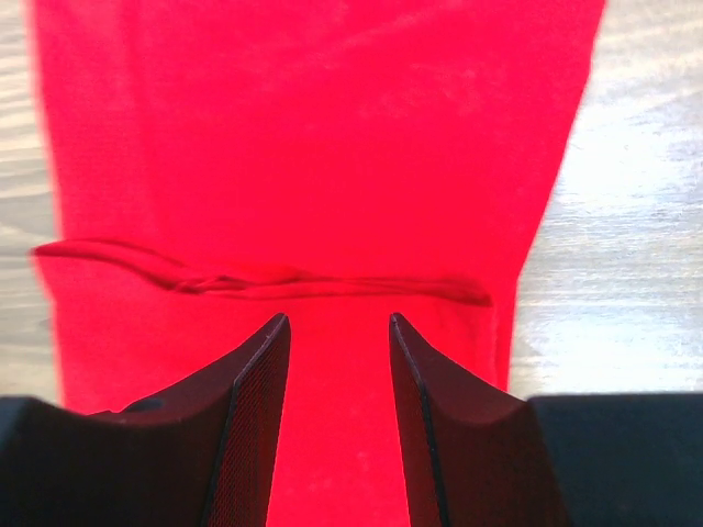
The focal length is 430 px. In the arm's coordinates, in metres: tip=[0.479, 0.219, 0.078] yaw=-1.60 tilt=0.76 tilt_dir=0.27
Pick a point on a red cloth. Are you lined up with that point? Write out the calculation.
Red cloth: pixel (337, 165)
Going straight down, the gripper lands at: (373, 289)
Gap right in the image ≈ -0.016 m
Gap up in the image ≈ 0.058 m
Image right, in the arm's axes = (cos(yaw), sin(yaw)) = (cos(-1.60), sin(-1.60)) = (-0.029, -1.000)
Image up, in the arm's axes = (-sin(yaw), cos(yaw)) = (1.000, -0.029)
Move = gap right * image right + gap up * image up = -0.016 * (-0.029, -1.000) + 0.058 * (1.000, -0.029) = (0.058, 0.014) m
New position = tip + move = (0.479, 0.219) + (0.058, 0.014) = (0.537, 0.233) m
Distance to move = sqrt(0.058^2 + 0.014^2) = 0.060 m
Lined up (within 0.02 m)? 0.060 >= 0.02, so no
